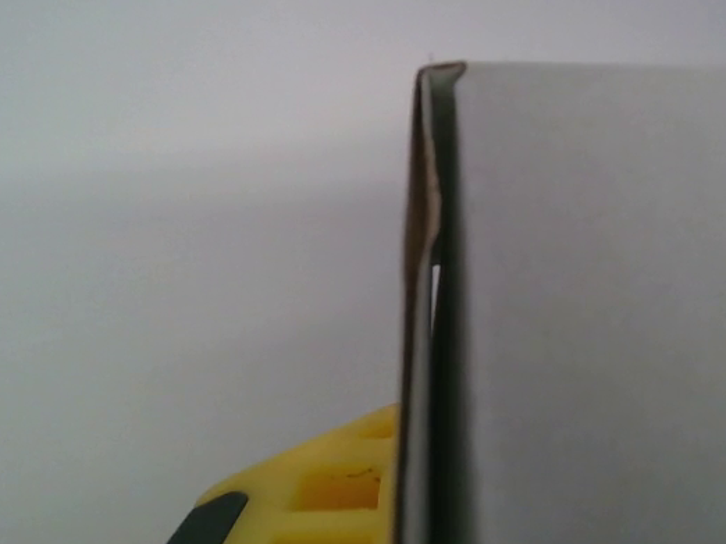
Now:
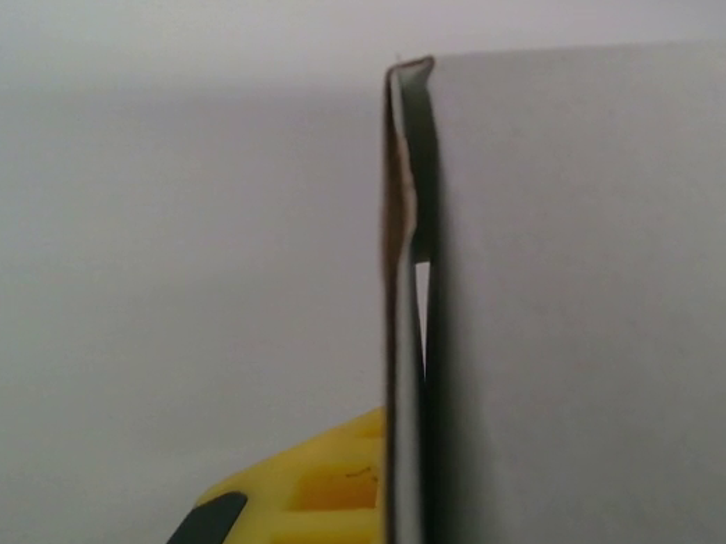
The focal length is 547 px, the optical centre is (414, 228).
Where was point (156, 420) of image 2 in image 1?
[183, 501]
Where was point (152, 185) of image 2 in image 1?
[175, 266]
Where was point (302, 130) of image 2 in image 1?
[318, 189]
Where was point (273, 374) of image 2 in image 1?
[299, 441]
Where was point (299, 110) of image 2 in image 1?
[314, 171]
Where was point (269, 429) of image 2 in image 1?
hidden
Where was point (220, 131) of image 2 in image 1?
[238, 204]
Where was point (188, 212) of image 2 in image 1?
[209, 287]
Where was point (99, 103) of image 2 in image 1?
[125, 197]
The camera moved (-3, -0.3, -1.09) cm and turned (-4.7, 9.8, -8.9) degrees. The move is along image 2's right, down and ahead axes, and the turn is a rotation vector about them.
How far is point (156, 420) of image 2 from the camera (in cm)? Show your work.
In image 1: (183, 501)
Lens distortion: small
With the camera's turn undone = (183, 501) rotated by (4.7, -9.8, 8.9) degrees = (34, 423)
Disparity in x = 34 - 156 = -122 px
Pixels from centre = 34 - 414 = -380 px
Depth = (focal length × move right - pixels from centre × move ahead) / disparity = (547 × (-3) - (-380) × (-1.09)) / (-122) = (-1641 - 414.2) / (-122) = -2055.2 / (-122) = 16.8 cm
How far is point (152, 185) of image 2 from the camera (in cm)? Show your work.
In image 1: (175, 266)
Lens distortion: small
With the camera's turn undone = (175, 266) rotated by (4.7, -9.8, 8.9) degrees = (54, 174)
Disparity in x = 54 - 152 = -98 px
Pixels from centre = 54 - 414 = -360 px
Depth = (focal length × move right - pixels from centre × move ahead) / disparity = (547 × (-3) - (-360) × (-1.09)) / (-98) = (-1641 - 392.4) / (-98) = -2033.4 / (-98) = 20.7 cm
